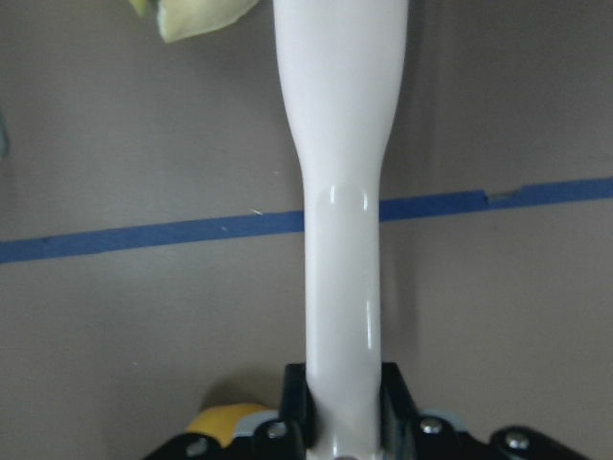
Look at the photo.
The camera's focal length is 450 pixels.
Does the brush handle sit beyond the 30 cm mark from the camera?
Nope.
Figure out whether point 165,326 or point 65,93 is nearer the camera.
Point 65,93 is closer to the camera.
